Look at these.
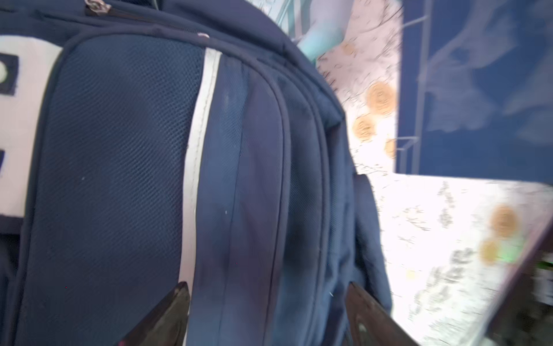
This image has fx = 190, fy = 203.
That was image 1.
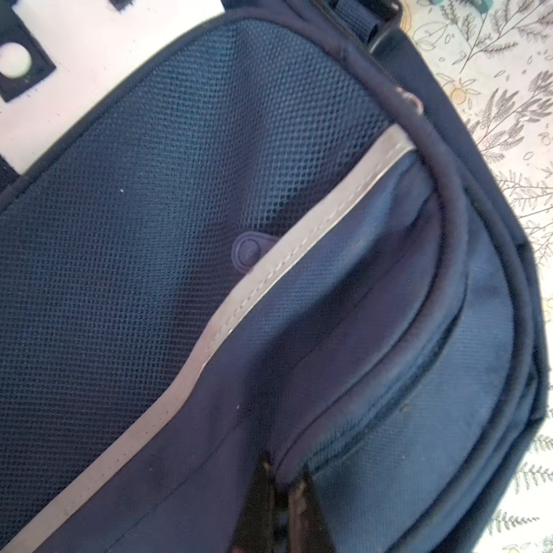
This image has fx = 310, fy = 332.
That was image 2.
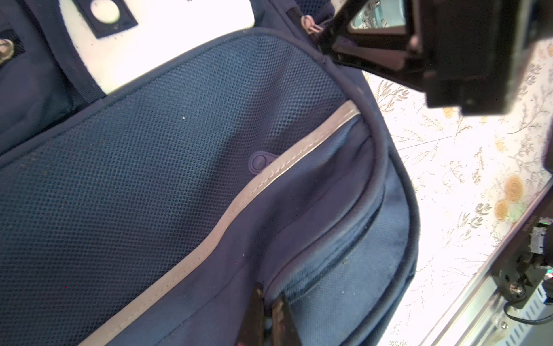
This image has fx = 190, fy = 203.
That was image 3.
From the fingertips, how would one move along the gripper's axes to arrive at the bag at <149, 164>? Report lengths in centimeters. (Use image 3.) Left: 7.0 cm, up: 4.4 cm and forward: 4.8 cm.
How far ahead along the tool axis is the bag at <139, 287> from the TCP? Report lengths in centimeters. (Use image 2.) 4.8 cm.
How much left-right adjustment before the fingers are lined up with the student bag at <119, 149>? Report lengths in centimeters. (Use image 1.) Left: 8.9 cm.
